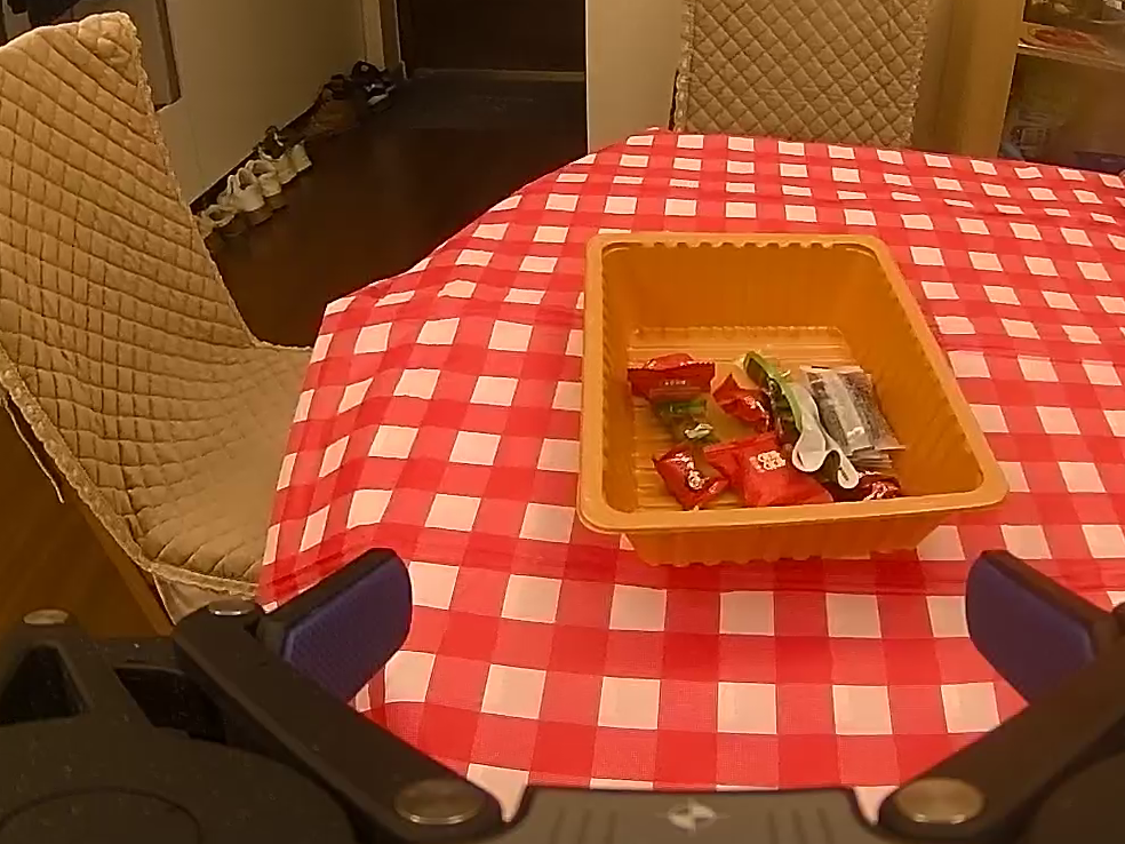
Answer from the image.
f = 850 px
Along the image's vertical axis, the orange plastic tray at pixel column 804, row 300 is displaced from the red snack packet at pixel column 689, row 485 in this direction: up.
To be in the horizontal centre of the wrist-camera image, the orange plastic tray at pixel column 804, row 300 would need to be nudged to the left.
